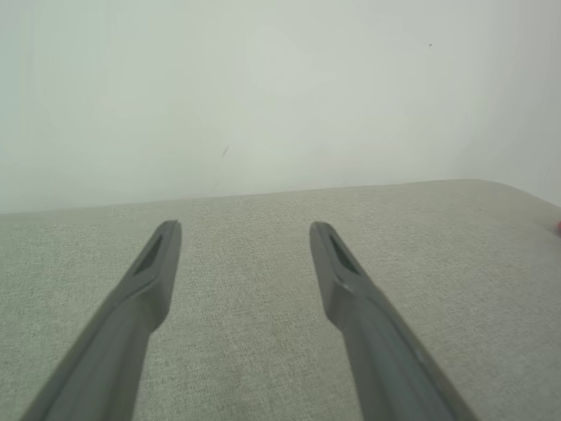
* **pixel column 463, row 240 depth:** 35.6 cm
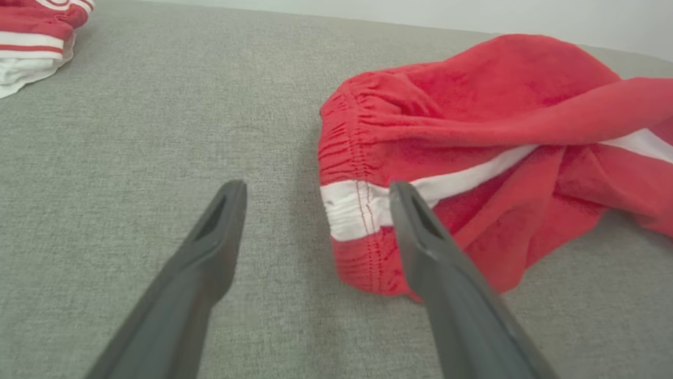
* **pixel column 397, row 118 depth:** 14.7 cm
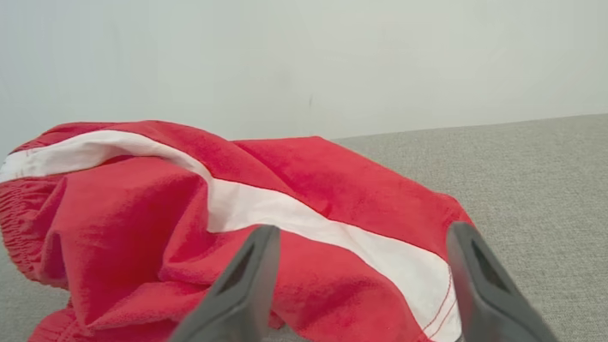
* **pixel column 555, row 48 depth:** 55.3 cm
